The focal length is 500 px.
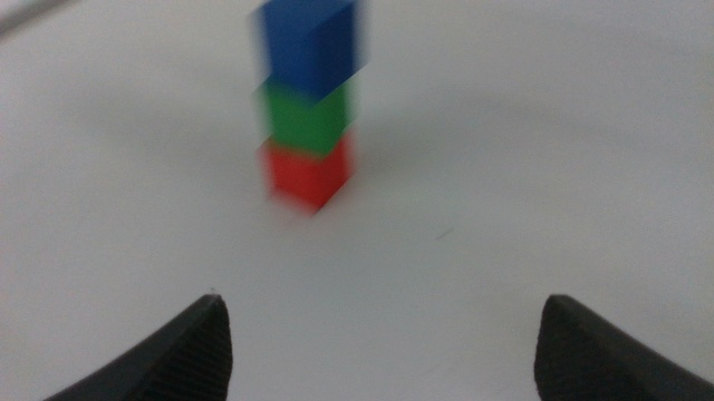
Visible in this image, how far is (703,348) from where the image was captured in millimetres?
315

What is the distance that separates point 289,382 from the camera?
1.035 ft

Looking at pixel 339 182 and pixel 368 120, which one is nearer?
pixel 339 182

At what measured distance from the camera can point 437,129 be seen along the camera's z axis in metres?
0.471

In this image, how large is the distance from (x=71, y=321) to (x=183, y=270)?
0.080 m

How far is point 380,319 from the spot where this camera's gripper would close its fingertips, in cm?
22.9

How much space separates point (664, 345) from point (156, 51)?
563 mm

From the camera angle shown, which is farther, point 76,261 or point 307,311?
point 76,261

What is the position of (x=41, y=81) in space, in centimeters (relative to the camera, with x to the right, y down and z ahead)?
(-34.5, -12.8, 55.3)

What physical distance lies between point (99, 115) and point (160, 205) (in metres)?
0.155

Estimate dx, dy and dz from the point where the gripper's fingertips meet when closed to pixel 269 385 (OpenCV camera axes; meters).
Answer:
(-0.061, 0.084, 0.196)

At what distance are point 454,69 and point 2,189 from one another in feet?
1.451

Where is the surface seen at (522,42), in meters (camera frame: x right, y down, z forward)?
(0.182, -0.173, 0.560)

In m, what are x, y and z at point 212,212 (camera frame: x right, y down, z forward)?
(-0.118, 0.011, 0.413)

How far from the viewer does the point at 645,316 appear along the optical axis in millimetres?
332

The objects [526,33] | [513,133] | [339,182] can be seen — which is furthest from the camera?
[526,33]

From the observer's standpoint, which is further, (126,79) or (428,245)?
(126,79)

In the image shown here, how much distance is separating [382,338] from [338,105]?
16.6 cm

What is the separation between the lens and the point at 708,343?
31.7cm

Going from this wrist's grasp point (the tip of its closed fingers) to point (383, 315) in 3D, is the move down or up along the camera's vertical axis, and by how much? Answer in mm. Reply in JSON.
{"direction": "down", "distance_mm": 48}

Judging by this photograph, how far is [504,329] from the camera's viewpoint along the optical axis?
33.2cm

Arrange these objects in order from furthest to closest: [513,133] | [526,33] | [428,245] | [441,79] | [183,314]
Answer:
[526,33] → [441,79] → [513,133] → [428,245] → [183,314]

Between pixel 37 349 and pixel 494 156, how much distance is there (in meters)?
0.377

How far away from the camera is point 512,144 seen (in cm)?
45.3

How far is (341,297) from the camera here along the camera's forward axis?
0.354 metres

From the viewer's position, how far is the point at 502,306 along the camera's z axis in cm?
34.3

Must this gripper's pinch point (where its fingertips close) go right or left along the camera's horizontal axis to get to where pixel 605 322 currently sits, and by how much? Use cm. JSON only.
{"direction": "right", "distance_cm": 4.3}
